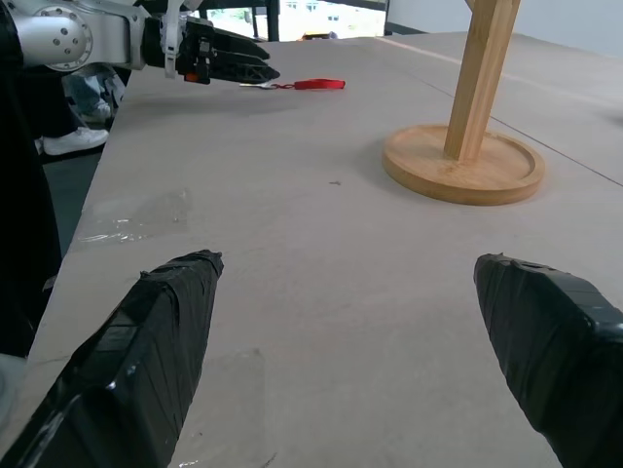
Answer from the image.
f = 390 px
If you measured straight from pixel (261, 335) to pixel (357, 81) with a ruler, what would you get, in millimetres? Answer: 431mm or so.
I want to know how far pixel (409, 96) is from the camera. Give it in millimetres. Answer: Depth: 464mm.
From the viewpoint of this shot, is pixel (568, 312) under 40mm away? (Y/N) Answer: N
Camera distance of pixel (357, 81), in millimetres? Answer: Close to 515mm.
